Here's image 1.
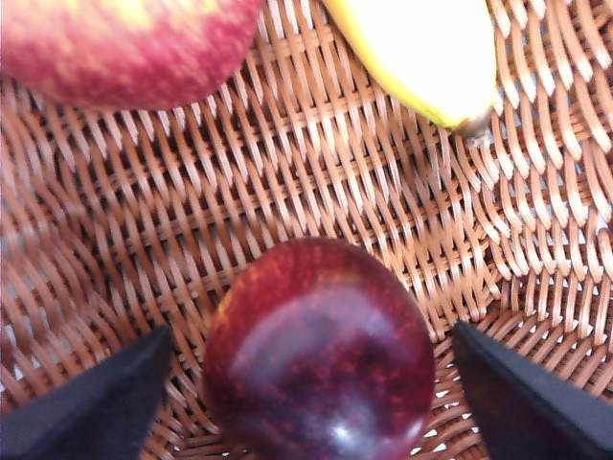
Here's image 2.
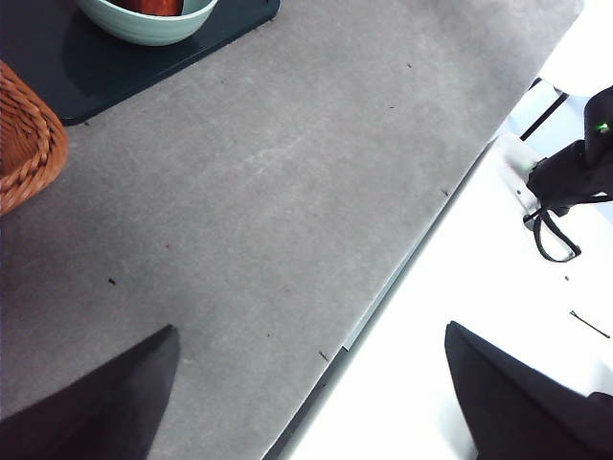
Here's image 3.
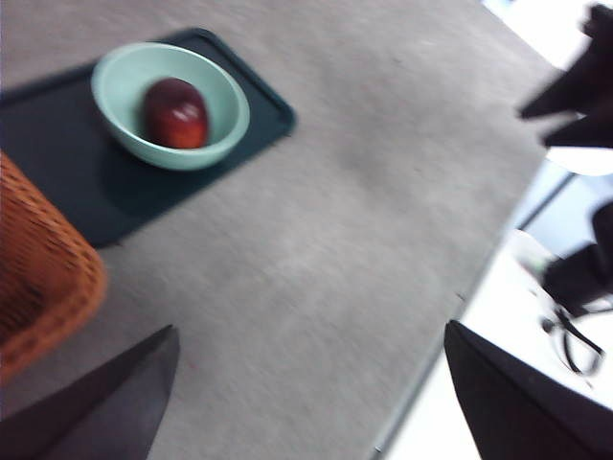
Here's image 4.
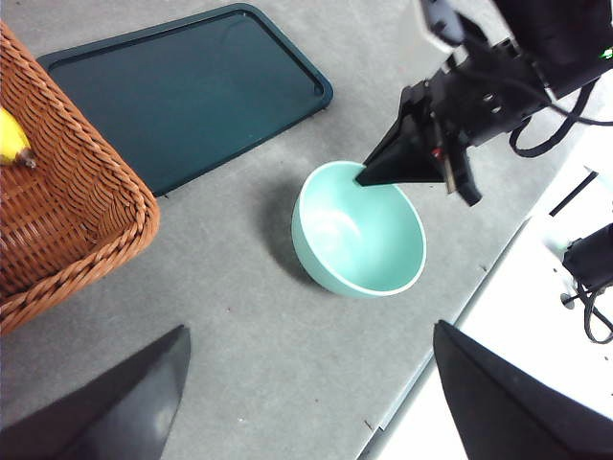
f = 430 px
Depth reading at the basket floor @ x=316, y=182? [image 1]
roughly 154 millimetres
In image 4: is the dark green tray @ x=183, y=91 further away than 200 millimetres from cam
yep
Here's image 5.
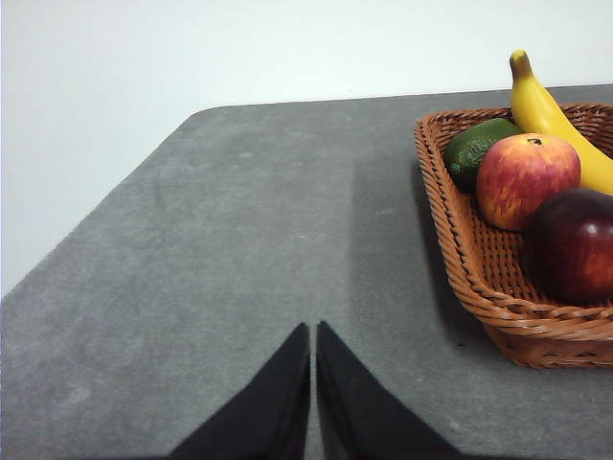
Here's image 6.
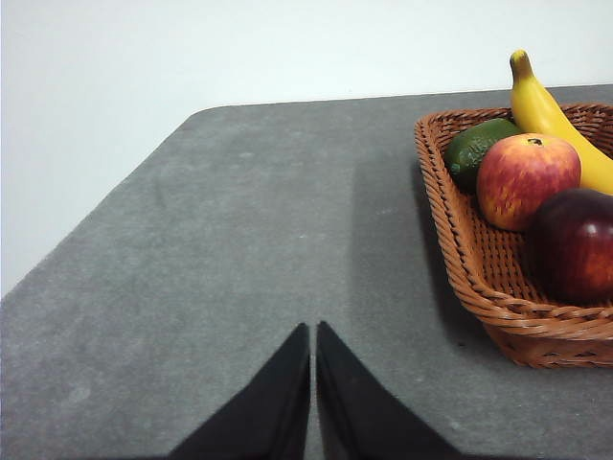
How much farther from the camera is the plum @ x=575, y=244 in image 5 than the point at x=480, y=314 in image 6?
36 millimetres
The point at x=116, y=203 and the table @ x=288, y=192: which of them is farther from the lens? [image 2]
the table @ x=288, y=192
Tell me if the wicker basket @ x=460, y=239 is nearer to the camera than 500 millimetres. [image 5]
yep
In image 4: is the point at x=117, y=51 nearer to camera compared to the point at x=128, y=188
nope
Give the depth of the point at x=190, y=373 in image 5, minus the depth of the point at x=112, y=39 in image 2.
-91 millimetres
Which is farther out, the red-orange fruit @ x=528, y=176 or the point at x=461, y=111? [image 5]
the point at x=461, y=111
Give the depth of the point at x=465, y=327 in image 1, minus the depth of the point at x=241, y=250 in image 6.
-254 millimetres
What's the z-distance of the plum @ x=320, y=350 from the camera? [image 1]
roughly 96 millimetres
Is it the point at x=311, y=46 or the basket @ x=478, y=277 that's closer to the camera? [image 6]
the basket @ x=478, y=277
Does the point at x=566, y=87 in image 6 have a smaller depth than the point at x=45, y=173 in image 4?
nope
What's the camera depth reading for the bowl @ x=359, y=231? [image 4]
roughly 415 millimetres
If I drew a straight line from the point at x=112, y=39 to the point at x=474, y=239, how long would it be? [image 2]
roughly 373 millimetres
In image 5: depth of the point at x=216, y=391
roughly 250 millimetres
